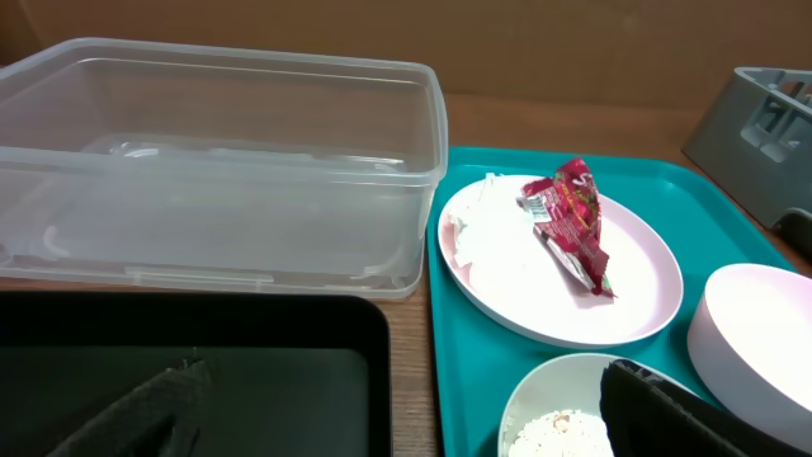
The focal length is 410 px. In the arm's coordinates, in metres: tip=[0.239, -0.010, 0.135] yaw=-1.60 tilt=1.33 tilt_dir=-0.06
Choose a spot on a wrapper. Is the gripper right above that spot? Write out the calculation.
Wrapper: pixel (574, 222)
Where the gripper would land: below the image
Error right in the image ≈ 0.151 m
Error up in the image ≈ 0.213 m
Image right, in the arm's axes = (cos(yaw), sin(yaw)) = (cos(-1.60), sin(-1.60)) = (-0.029, -1.000)
Image up, in the arm's axes = (-sin(yaw), cos(yaw)) = (1.000, -0.029)
Move = error right × image right + error up × image up = 0.151 × (-0.029, -1.000) + 0.213 × (1.000, -0.029) = (0.209, -0.157) m
Goal = tip + move = (0.239, -0.010) + (0.209, -0.157) = (0.448, -0.167) m
Distance to move = √(0.209² + (-0.157)²) = 0.261 m
Lined up (within 0.02 m)? 0.261 ≥ 0.02, so no
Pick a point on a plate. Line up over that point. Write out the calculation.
Plate: pixel (509, 274)
Where the gripper would land: below the image
Error right in the image ≈ 0.093 m
Error up in the image ≈ 0.169 m
Image right, in the arm's axes = (cos(yaw), sin(yaw)) = (cos(-1.60), sin(-1.60)) = (-0.029, -1.000)
Image up, in the arm's axes = (-sin(yaw), cos(yaw)) = (1.000, -0.029)
Move = error right × image right + error up × image up = 0.093 × (-0.029, -1.000) + 0.169 × (1.000, -0.029) = (0.166, -0.098) m
Goal = tip + move = (0.239, -0.010) + (0.166, -0.098) = (0.405, -0.108) m
Distance to move = √(0.166² + (-0.098)²) = 0.193 m
Lined up to begin with (within 0.02 m)? 0.193 ≥ 0.02, so no
